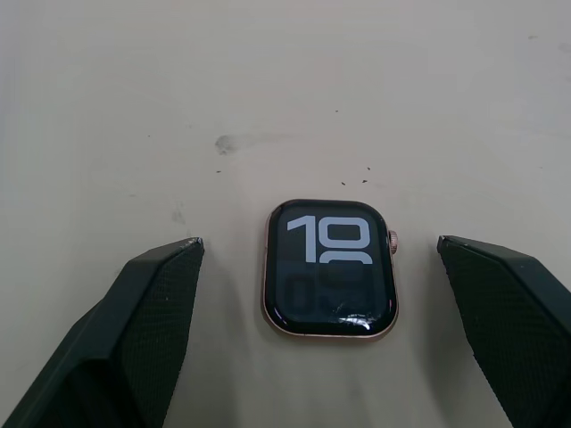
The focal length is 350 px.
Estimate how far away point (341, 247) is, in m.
0.099
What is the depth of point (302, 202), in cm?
10.6
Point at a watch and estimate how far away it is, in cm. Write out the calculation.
Pixel: (330, 267)
Edge pixels: (328, 336), (333, 201)
Apparent size = √((333 - 328)² + (336 - 201)²) = 135 px
Actual size ≈ 3.9 cm
Depth = focal length × actual size / apparent size = 350 × 3.9 / 135 = 10.1 cm
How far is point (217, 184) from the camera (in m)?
0.119
